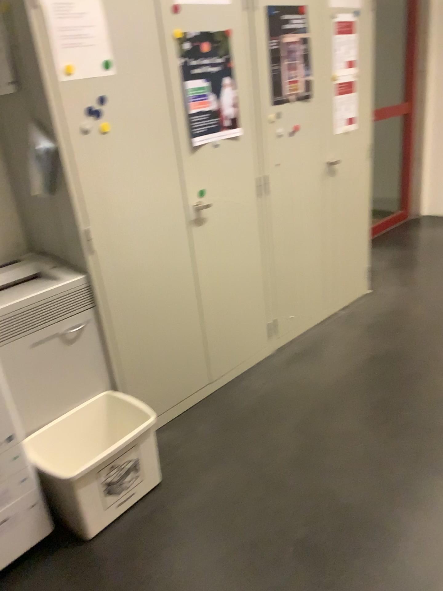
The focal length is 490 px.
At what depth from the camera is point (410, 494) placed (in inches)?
68.7

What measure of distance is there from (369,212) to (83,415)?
3.21 metres

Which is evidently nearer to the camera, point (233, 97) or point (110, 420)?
point (110, 420)

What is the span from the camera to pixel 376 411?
7.19ft

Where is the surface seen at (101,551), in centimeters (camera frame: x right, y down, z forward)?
(-41, 90, 166)

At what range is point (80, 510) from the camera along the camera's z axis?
5.46ft

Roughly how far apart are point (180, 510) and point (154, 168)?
4.29 feet

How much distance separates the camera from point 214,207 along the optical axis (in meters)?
2.23

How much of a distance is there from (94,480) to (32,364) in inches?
18.3

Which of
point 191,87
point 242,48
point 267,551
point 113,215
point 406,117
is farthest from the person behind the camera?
point 406,117

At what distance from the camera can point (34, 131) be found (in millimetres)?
1705

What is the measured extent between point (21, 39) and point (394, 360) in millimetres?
2192

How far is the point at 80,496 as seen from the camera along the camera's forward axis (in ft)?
5.40

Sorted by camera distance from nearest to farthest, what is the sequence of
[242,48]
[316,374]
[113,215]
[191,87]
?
[113,215] < [191,87] < [242,48] < [316,374]

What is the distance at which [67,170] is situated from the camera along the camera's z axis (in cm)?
171

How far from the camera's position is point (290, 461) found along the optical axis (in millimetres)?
1954

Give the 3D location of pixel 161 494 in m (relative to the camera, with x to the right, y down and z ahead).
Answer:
(-0.23, 0.79, 1.88)

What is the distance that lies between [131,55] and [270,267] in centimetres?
127

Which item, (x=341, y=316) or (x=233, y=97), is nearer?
(x=233, y=97)

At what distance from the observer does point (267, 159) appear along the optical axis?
2422 millimetres

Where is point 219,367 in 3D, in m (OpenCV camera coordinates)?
(-0.01, 0.40, 2.48)

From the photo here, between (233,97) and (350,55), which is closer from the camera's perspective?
(233,97)

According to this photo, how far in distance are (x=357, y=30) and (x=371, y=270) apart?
165 cm
